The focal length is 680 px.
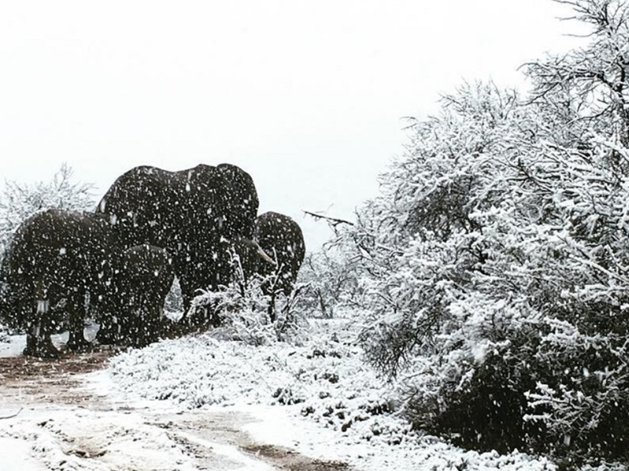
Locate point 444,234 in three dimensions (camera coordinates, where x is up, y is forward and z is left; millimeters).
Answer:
(19, 10924, -2081)

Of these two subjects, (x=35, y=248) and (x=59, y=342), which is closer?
(x=35, y=248)

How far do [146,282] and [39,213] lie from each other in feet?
13.5

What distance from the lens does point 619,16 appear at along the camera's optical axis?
10368 millimetres

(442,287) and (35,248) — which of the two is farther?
(35,248)

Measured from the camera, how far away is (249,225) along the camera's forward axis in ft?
93.8

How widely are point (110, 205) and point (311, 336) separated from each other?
9.55m

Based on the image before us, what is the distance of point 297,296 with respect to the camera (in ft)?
73.6

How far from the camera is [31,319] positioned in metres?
21.6

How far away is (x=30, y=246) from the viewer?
2113 centimetres

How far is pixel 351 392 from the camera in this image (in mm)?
12095

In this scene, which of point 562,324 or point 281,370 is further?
point 281,370

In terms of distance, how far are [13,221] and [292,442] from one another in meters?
26.2

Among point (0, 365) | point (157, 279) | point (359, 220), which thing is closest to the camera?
point (359, 220)

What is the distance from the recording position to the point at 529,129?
10.1 m

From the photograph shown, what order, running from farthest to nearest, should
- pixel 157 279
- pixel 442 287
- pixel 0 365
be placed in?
1. pixel 157 279
2. pixel 0 365
3. pixel 442 287

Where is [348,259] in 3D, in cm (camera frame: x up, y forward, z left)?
(-46, 1317, -66)

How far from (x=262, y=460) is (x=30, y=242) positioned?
15.5 meters

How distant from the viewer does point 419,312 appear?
362 inches

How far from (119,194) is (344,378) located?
1458 centimetres

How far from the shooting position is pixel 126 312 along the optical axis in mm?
23767

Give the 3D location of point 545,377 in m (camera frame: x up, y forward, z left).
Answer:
(-1.69, 8.15, -2.76)

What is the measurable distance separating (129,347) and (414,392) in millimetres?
13396
